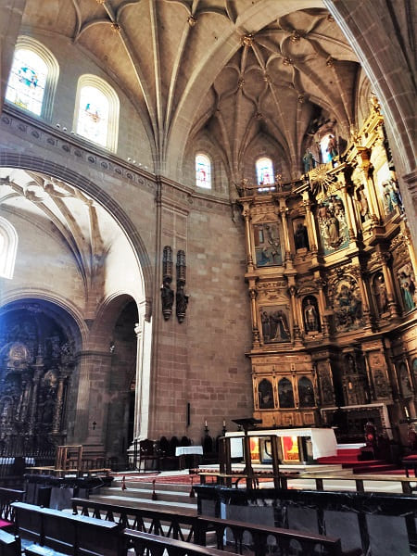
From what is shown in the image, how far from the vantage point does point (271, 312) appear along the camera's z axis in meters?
17.6

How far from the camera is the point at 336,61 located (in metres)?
17.9

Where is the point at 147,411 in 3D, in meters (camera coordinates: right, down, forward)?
(-1.99, 4.39, 13.71)

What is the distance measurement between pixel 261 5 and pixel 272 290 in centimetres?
1098

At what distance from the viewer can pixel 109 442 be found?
1702 centimetres

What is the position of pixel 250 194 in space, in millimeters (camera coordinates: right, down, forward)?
(1986, -3950, 19688)

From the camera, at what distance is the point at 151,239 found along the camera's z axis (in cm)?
1608

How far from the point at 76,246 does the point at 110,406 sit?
7037mm

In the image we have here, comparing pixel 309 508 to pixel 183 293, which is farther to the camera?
pixel 183 293

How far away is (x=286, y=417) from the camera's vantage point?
51.2 ft

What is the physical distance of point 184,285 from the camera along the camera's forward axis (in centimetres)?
1606

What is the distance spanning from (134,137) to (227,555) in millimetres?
16604

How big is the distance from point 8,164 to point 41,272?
5.83 metres

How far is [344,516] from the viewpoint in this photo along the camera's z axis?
4777 mm

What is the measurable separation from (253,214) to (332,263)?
4358 mm

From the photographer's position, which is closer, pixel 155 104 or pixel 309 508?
pixel 309 508

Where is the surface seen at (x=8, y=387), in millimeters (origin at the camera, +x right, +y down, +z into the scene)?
(-8690, 4779, 18188)

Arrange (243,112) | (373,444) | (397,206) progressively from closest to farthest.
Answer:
1. (373,444)
2. (397,206)
3. (243,112)

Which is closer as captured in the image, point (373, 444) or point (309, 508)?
point (309, 508)

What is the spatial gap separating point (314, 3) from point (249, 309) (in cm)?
1164

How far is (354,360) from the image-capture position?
15.4 meters

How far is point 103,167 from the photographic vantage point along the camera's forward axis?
1557cm

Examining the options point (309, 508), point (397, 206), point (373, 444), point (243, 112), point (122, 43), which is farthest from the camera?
point (243, 112)
